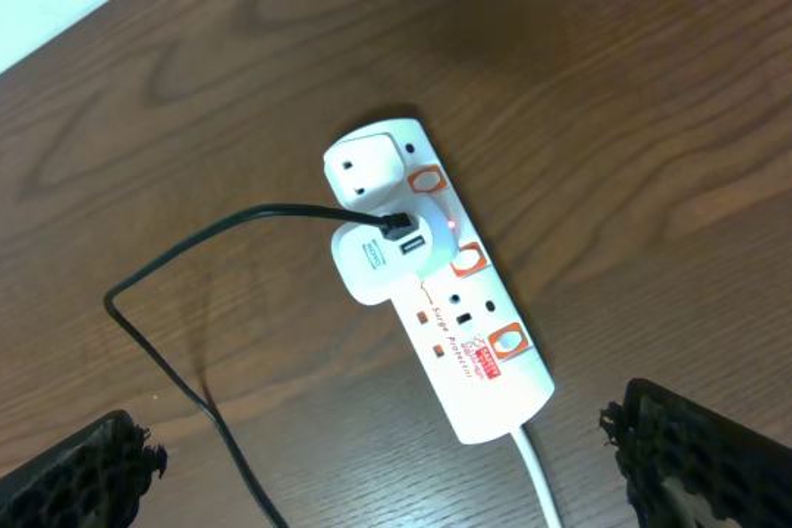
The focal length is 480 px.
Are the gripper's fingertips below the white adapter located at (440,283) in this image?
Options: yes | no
yes
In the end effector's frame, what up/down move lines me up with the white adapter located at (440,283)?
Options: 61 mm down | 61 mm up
61 mm down
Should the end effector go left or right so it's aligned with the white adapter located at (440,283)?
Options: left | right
right
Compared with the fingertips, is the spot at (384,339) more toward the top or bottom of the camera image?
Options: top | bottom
top
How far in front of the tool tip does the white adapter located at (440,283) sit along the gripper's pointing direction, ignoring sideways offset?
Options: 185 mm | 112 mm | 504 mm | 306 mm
185 mm
